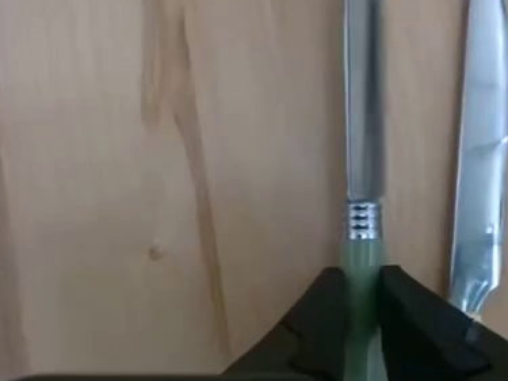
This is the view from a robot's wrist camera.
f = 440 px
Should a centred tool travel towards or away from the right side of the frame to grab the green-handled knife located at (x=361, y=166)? Towards.
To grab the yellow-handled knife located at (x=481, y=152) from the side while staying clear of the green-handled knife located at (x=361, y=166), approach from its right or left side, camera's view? Right.
